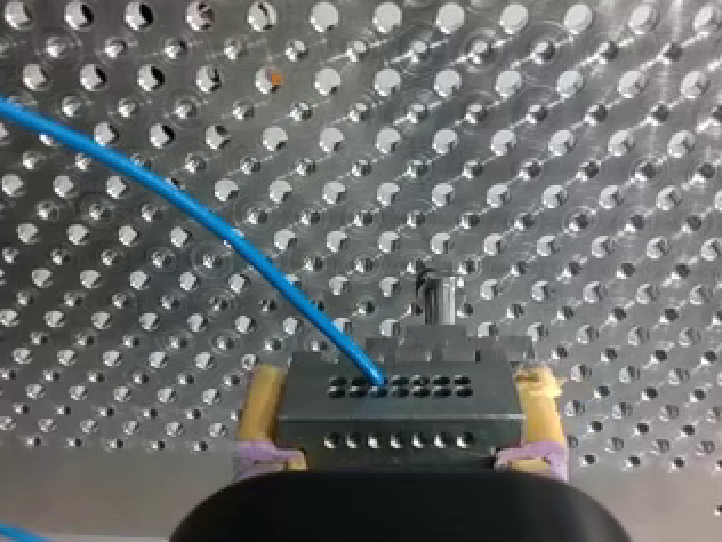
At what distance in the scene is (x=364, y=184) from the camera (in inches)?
10.13

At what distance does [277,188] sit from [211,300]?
60mm

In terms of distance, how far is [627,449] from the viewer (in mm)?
309

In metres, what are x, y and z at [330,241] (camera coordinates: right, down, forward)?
(-0.012, -0.012, 0.272)

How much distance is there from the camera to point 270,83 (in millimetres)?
243

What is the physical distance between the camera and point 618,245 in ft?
0.854

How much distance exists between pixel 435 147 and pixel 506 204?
0.114ft

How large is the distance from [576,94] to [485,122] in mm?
32

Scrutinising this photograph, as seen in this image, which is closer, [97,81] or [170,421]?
[97,81]

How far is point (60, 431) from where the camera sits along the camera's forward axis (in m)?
0.332

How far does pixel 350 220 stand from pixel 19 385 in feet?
0.570

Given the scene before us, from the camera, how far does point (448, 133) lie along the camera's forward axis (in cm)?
24.6

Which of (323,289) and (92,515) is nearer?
(323,289)

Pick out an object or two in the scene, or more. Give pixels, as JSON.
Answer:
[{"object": "blue cable", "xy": [167, 197]}, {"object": "grey connector block", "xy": [398, 419]}, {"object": "short metal post", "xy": [432, 298]}]

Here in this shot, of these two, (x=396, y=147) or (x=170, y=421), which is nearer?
(x=396, y=147)

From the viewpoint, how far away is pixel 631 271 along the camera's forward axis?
0.870 ft

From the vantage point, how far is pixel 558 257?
0.265m

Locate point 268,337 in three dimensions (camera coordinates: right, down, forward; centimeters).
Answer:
(-4.0, 2.8, 29.6)
